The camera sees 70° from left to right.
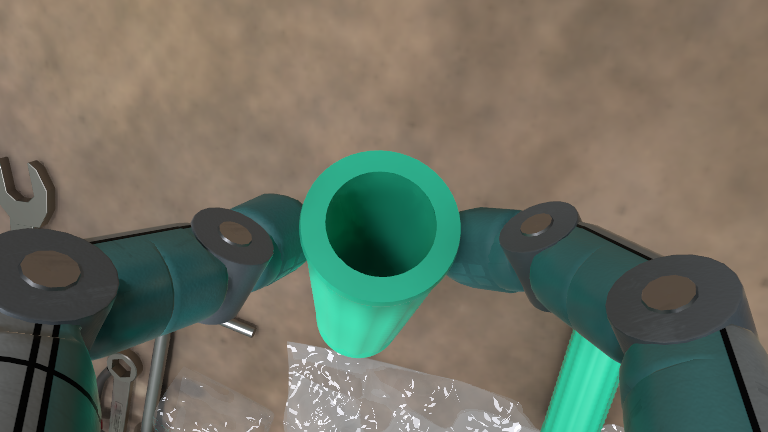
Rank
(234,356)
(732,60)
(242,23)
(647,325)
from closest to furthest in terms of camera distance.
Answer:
(647,325), (732,60), (242,23), (234,356)

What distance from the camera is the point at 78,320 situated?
7.0 centimetres

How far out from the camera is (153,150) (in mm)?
375

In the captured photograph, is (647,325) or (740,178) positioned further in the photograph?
(740,178)

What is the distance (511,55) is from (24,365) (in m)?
0.28

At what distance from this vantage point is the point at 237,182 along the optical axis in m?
0.37

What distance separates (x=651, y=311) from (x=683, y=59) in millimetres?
248

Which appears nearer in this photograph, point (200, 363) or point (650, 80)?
point (650, 80)

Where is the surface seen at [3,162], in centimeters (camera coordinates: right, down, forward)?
(-28.2, -4.0, 40.6)

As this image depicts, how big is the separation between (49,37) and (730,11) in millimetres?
402

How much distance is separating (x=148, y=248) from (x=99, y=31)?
12.95 inches

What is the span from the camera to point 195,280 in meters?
0.09

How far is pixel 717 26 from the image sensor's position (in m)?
0.27

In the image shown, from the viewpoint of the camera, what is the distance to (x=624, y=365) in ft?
0.24

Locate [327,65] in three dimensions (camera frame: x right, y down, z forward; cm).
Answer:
(-3.3, -8.9, 32.3)

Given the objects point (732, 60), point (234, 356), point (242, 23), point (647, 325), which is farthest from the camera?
point (234, 356)

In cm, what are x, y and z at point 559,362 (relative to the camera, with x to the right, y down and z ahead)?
(11.3, 9.4, 35.3)

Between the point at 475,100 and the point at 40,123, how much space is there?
308mm

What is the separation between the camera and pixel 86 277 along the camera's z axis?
7.6 centimetres

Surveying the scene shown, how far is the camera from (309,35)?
32.0 centimetres

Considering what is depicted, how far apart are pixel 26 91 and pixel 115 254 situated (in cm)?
38.1

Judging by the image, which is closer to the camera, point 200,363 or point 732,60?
point 732,60

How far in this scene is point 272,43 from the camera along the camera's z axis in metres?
0.33
